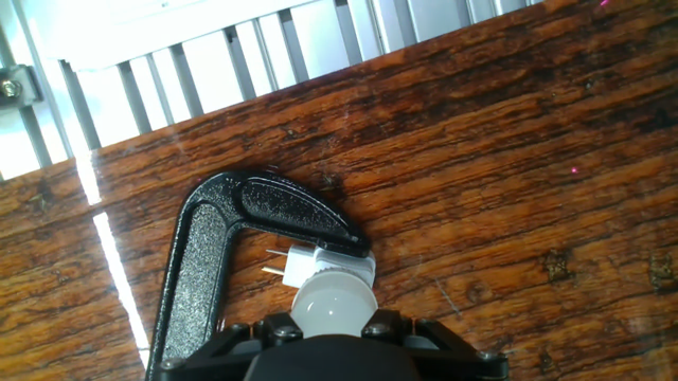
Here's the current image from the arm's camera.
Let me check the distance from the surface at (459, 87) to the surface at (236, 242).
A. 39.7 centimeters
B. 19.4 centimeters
B. 19.4 centimeters
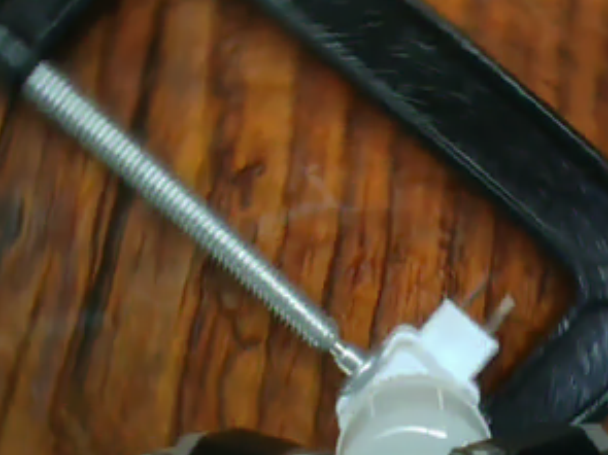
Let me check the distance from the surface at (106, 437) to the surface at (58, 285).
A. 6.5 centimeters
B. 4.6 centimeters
A. 6.5 centimeters
